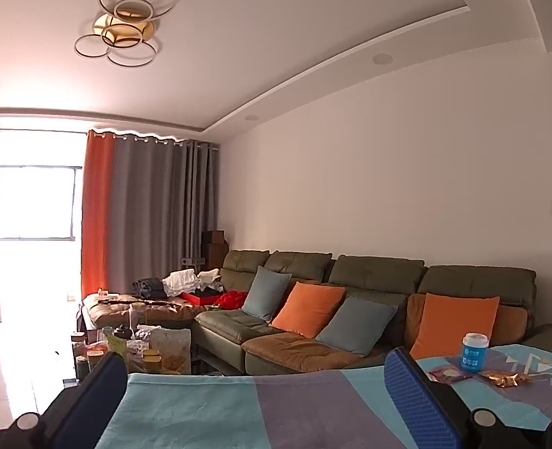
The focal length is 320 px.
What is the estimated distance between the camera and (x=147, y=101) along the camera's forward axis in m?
3.122

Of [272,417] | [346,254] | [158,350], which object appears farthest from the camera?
[346,254]

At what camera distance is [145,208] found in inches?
151.34

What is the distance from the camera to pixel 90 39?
178.3cm

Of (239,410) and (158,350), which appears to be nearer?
(239,410)

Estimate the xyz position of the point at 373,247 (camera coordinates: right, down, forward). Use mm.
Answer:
(779, 169, 2477)

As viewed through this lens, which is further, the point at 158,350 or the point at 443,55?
the point at 443,55

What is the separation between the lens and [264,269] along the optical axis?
111.17 inches

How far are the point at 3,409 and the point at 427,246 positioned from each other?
9.963 ft

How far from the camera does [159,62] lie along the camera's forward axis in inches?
93.03

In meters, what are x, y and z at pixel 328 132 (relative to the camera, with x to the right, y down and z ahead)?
(0.507, -0.893, 2.986)

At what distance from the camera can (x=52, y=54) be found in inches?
72.63

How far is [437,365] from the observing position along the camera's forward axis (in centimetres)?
60.1

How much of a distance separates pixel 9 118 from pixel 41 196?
1.104 m

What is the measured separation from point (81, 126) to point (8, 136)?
3.362ft

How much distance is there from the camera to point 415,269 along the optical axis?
6.290ft

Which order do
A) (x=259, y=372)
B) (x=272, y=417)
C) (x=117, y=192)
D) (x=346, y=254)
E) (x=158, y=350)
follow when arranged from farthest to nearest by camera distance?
(x=117, y=192) > (x=346, y=254) > (x=259, y=372) > (x=158, y=350) > (x=272, y=417)

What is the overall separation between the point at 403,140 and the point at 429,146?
0.795ft

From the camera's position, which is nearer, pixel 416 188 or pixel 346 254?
pixel 416 188

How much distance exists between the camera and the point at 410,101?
2296 mm

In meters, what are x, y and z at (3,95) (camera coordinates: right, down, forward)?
(-2.715, -1.454, 2.168)

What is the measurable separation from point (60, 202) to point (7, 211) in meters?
0.735

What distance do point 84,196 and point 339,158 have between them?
2.908m
